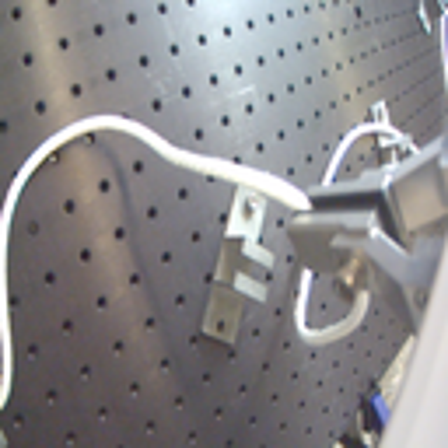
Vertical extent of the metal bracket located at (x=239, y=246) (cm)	3
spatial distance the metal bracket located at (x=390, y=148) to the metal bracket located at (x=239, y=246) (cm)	23
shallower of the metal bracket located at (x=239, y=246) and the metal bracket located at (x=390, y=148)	metal bracket located at (x=239, y=246)
